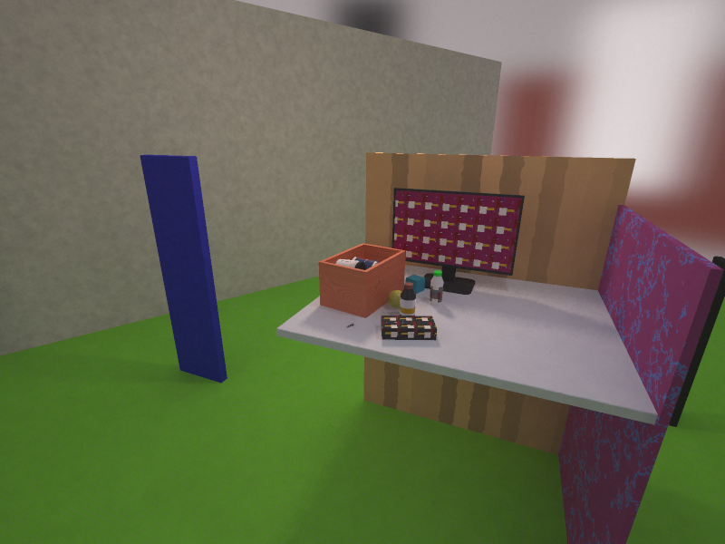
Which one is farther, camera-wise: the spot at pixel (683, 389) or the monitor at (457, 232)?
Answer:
The spot at pixel (683, 389).
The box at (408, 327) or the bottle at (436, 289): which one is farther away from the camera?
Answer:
The bottle.
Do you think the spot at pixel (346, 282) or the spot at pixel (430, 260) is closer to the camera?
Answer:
The spot at pixel (346, 282).
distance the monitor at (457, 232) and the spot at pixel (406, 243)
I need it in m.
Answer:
0.22 meters.
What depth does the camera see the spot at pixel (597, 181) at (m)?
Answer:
1.42 meters.
